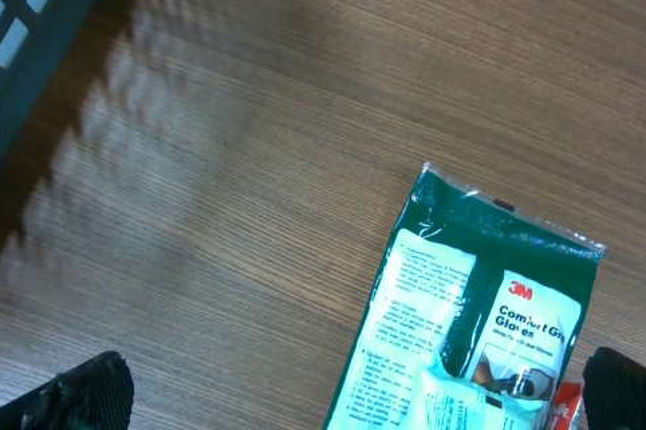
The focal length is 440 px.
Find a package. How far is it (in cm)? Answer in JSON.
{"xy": [467, 355], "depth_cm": 26.4}
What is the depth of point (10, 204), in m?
0.27
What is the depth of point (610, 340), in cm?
28.6
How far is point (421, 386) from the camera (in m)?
0.24
